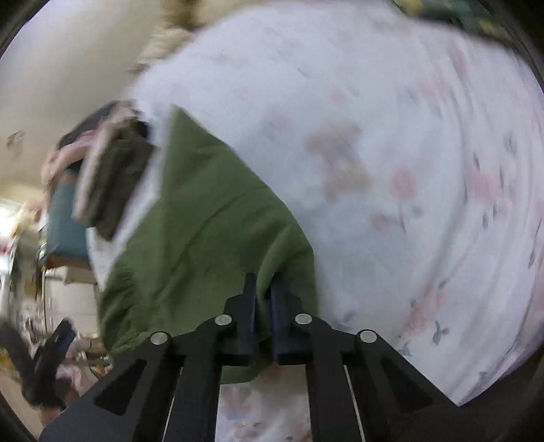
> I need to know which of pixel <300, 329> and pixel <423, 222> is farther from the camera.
pixel <423, 222>
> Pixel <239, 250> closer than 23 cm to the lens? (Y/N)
Y
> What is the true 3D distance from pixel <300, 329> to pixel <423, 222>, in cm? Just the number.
10.3
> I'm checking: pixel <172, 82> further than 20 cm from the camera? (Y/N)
Y
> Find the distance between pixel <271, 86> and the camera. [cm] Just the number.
21.3
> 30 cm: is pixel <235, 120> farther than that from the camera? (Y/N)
N
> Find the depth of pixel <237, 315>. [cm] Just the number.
8.7
